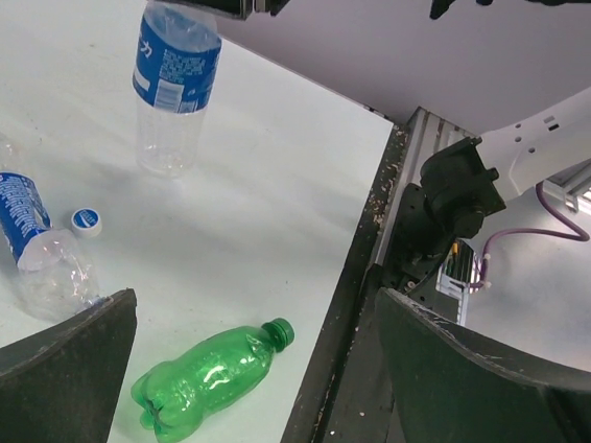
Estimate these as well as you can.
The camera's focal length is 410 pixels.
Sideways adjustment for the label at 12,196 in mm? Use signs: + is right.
-222
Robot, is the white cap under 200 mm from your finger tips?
Nope.
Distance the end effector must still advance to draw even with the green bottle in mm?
37
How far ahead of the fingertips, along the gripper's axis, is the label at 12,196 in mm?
189
